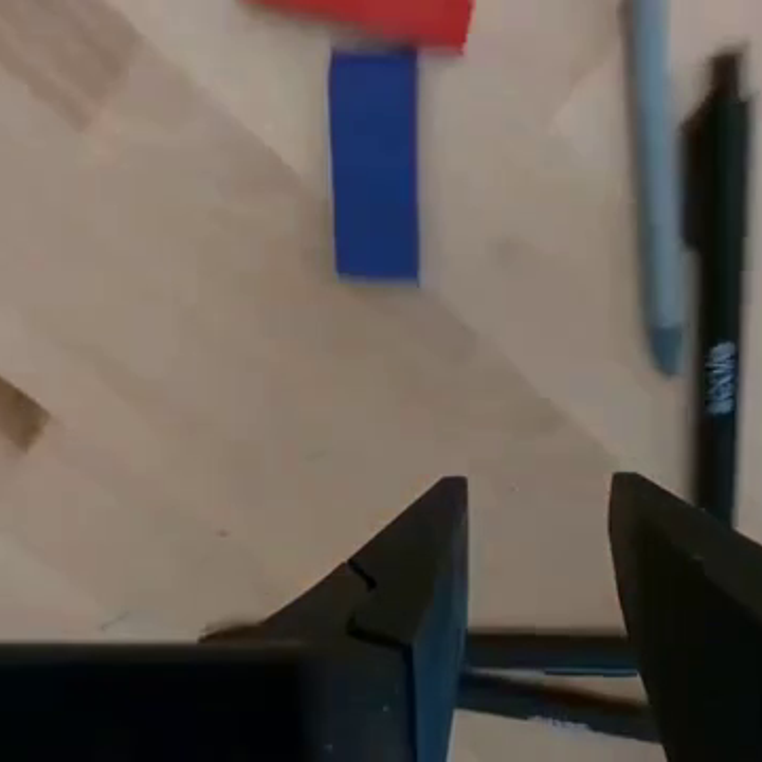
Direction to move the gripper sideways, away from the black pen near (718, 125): left.
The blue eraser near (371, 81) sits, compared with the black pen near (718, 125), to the left in the photo.
